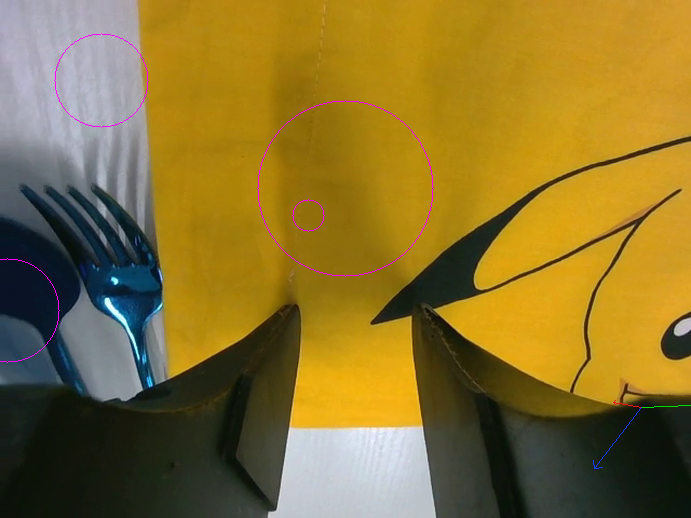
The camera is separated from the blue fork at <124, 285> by 132mm.
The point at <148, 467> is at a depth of 51mm.
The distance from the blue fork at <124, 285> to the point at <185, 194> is 39mm.
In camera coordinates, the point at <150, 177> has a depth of 116mm.
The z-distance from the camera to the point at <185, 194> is 118mm.
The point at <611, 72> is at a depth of 120mm.
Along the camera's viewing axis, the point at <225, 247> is 128mm out.
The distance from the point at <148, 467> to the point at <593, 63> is 140mm.
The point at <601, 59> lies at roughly 118mm from the camera.
